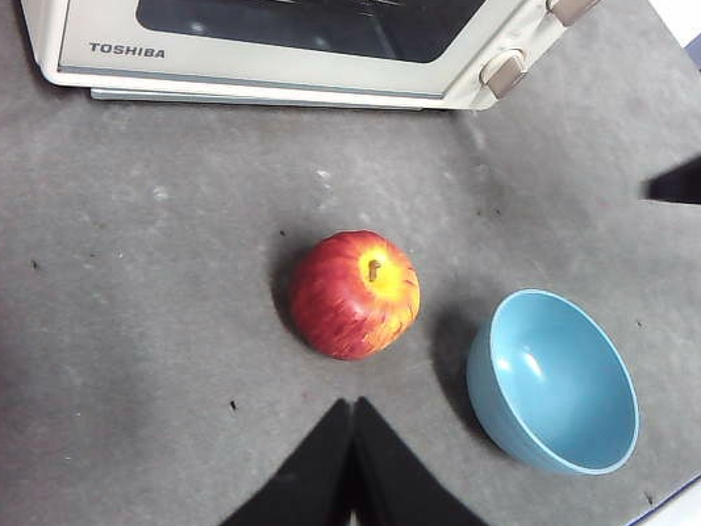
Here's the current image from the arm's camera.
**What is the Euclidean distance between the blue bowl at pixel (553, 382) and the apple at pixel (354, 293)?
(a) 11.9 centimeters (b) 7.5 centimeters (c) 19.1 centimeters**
(c) 19.1 centimeters

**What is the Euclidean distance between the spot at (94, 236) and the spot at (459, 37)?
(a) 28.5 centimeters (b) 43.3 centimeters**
(a) 28.5 centimeters

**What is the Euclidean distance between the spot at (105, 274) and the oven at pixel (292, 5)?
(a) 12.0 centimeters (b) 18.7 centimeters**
(b) 18.7 centimeters

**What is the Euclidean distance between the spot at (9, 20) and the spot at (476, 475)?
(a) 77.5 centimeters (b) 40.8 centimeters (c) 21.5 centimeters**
(b) 40.8 centimeters

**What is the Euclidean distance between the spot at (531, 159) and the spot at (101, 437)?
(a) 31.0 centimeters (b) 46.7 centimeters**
(b) 46.7 centimeters

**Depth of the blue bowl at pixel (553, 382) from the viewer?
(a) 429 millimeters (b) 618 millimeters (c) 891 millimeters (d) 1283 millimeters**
(a) 429 millimeters

